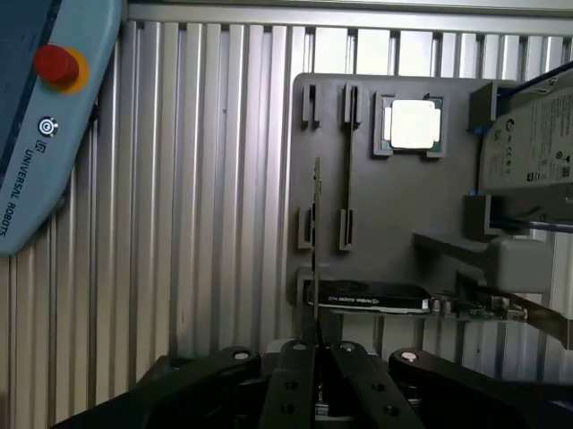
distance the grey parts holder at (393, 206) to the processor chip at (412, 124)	7 centimeters
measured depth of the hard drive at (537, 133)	24 centimeters
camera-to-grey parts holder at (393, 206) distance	32 centimeters
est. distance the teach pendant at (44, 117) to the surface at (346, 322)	32 centimeters
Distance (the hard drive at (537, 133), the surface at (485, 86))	7 centimeters
